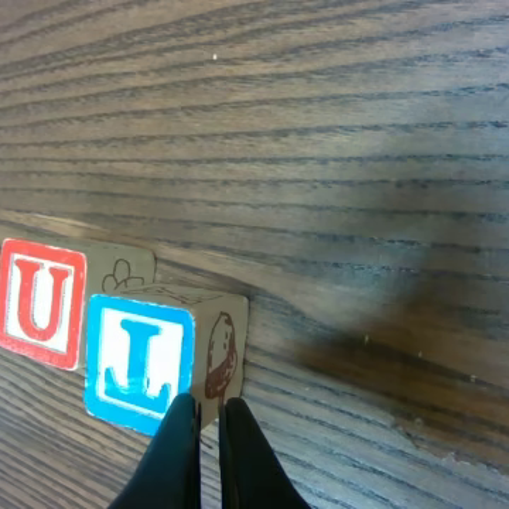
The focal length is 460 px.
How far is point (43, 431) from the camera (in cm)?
16.0
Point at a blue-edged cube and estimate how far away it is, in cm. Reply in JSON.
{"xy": [167, 330], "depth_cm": 10.2}
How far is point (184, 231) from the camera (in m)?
0.135
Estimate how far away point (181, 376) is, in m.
0.100
